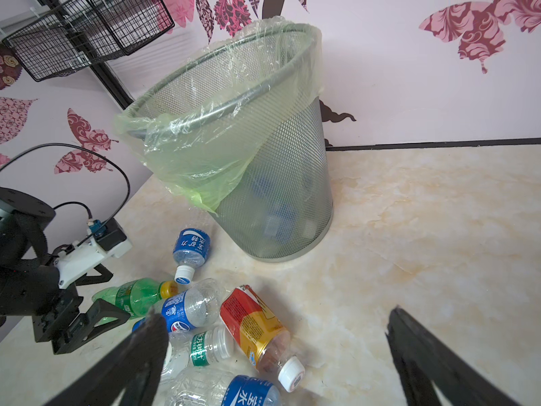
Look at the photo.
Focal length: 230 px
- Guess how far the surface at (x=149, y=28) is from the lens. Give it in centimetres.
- Approximately 52.8 centimeters
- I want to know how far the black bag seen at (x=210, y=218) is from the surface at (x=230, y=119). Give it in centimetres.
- No black bag visible
